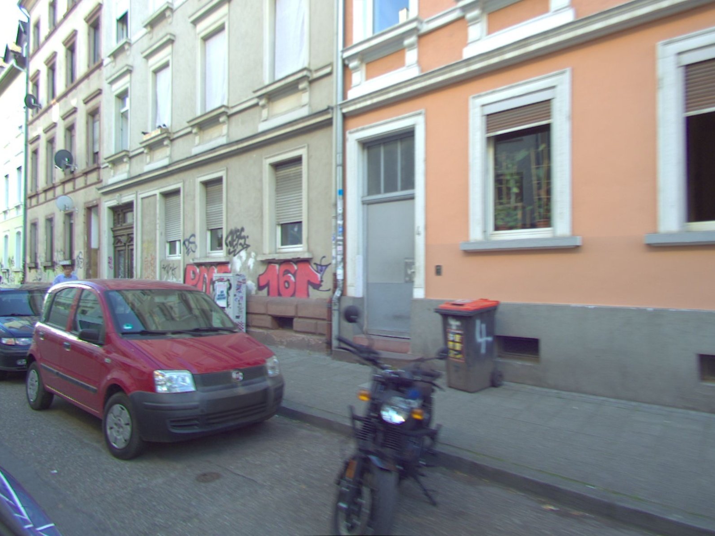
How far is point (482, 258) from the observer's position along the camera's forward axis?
6.04m

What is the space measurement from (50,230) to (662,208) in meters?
22.4

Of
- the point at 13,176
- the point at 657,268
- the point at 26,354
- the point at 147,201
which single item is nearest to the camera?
the point at 657,268

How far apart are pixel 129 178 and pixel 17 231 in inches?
555

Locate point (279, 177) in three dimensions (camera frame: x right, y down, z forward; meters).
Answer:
(-1.61, -1.80, 9.18)

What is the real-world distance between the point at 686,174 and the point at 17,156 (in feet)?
92.1

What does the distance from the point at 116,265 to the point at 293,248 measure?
29.5 ft

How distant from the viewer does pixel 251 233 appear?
9.51 m

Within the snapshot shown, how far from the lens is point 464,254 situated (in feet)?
20.4

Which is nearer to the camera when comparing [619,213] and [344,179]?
[619,213]

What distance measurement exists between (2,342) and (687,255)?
8.87m

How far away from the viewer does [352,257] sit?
761 cm

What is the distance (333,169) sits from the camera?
7.91 metres

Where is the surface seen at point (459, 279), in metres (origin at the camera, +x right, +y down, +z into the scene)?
(1.44, 0.16, 6.28)

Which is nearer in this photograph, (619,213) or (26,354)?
(619,213)

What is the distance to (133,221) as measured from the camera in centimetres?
1396

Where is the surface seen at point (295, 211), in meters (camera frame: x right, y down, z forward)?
(-1.23, -1.08, 8.90)

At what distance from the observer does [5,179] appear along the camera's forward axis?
2494cm

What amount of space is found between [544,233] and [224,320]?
4.06 meters

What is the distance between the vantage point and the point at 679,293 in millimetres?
4585

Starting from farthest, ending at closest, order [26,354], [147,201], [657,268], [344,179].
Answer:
1. [147,201]
2. [344,179]
3. [26,354]
4. [657,268]

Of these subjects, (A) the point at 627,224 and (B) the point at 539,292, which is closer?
(A) the point at 627,224

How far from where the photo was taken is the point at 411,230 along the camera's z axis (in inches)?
278
